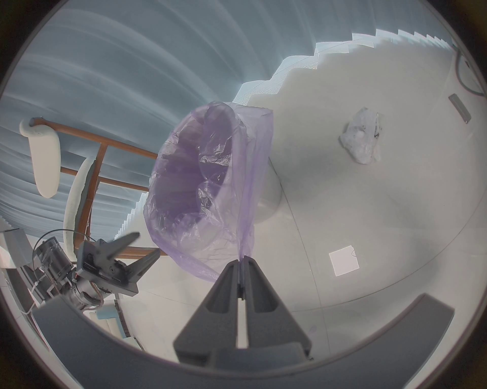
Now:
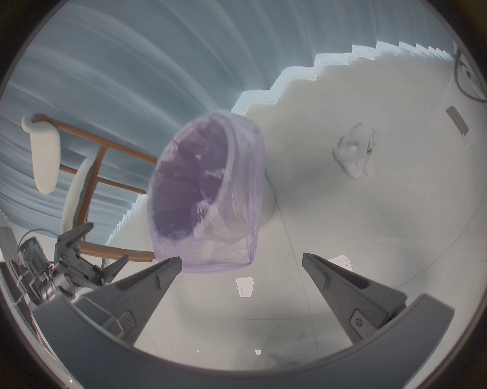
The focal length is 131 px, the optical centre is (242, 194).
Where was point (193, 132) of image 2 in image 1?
[193, 122]
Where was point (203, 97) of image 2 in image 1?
[202, 89]
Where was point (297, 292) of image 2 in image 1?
[307, 284]
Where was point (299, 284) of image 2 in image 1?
[309, 275]
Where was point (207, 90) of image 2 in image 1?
[205, 82]
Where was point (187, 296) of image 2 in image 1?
[195, 292]
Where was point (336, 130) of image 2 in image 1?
[340, 117]
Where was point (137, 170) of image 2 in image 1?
[139, 168]
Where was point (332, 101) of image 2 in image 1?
[335, 88]
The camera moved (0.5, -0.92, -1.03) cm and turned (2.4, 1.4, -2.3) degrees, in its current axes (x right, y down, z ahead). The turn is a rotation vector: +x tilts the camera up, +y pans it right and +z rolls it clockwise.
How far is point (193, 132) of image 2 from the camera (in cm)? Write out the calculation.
Same point in image 1: (193, 122)
Lens distortion: too large to triangulate
Estimated depth ≈ 22.8 cm
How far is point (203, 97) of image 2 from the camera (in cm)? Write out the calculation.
Same point in image 1: (202, 89)
Lens distortion: too large to triangulate
Estimated depth ≈ 40.8 cm
